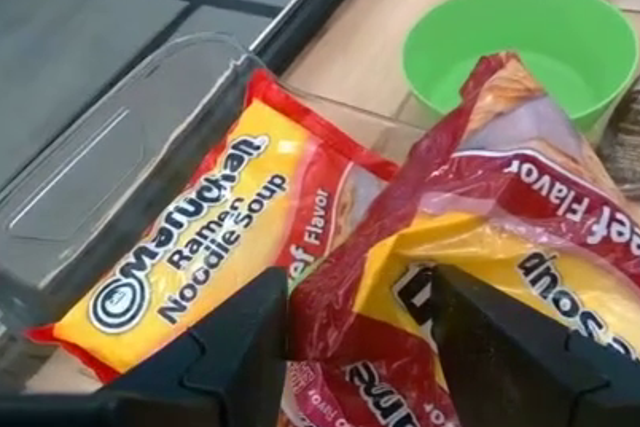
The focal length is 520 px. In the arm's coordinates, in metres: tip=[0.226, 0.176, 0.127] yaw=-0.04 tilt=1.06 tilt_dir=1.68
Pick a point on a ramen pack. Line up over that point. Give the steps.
Ramen pack: pixel (510, 270)
Going straight down, the gripper lands at: (367, 284)
Error right in the picture: about 0.029 m
Error up in the picture: about -0.001 m
Picture right, in the arm's axes = (cos(yaw), sin(yaw)) = (cos(-0.04), sin(-0.04)) = (0.999, -0.040)
Picture up, in the arm's axes = (-sin(yaw), cos(yaw)) = (0.040, 0.999)
Move = error right * picture right + error up * picture up = 0.029 * (0.999, -0.040) + (-0.001) * (0.040, 0.999) = (0.029, -0.002) m
Target = tip + move = (0.226, 0.176) + (0.029, -0.002) = (0.255, 0.174) m
Length of the move = sqrt(0.029^2 + (-0.002)^2) = 0.029 m
Lined up before the move (within 0.02 m)? 0.029 >= 0.02, so no
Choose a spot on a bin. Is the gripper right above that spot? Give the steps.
Bin: pixel (77, 206)
Going straight down, the gripper lands at: (367, 284)
Error right in the picture: about -0.140 m
Error up in the picture: about 0.089 m
Picture right, in the arm's axes = (cos(yaw), sin(yaw)) = (cos(-0.04), sin(-0.04)) = (0.999, -0.040)
Picture up, in the arm's axes = (-sin(yaw), cos(yaw)) = (0.040, 0.999)
Move = error right * picture right + error up * picture up = -0.140 * (0.999, -0.040) + 0.089 * (0.040, 0.999) = (-0.136, 0.095) m
Target = tip + move = (0.226, 0.176) + (-0.136, 0.095) = (0.090, 0.271) m
Length of the move = sqrt((-0.136)^2 + 0.095^2) = 0.166 m
Lined up (within 0.02 m)? 0.166 >= 0.02, so no
